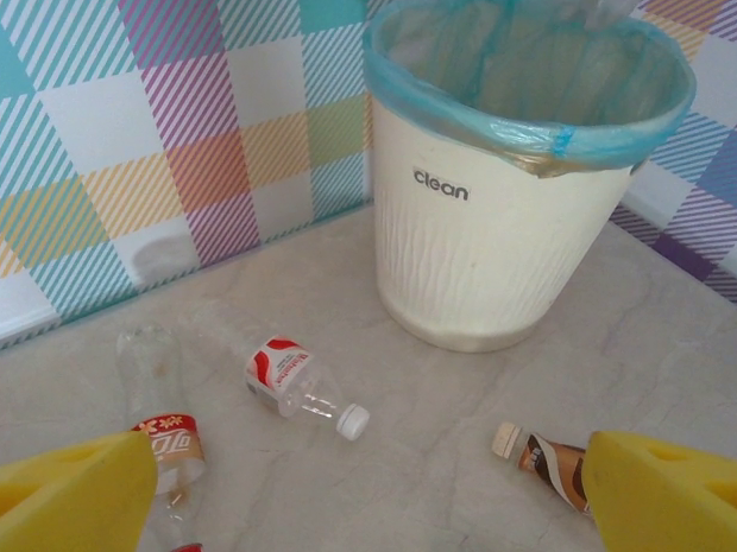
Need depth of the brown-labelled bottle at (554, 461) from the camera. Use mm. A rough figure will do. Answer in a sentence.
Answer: The distance from the camera to the brown-labelled bottle at (554, 461) is 415 mm.
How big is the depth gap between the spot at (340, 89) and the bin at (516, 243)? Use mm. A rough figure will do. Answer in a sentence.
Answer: The camera's distance to the spot at (340, 89) is greater than its distance to the bin at (516, 243) by 207 mm.
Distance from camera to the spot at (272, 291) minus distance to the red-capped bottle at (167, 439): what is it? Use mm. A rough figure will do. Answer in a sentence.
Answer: The additional distance from the camera to the spot at (272, 291), beyond the red-capped bottle at (167, 439), is 198 mm.
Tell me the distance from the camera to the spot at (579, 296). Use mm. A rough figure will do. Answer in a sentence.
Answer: The range from the camera to the spot at (579, 296) is 606 mm.
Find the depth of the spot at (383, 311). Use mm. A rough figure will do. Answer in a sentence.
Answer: The camera sees the spot at (383, 311) at a depth of 575 mm.
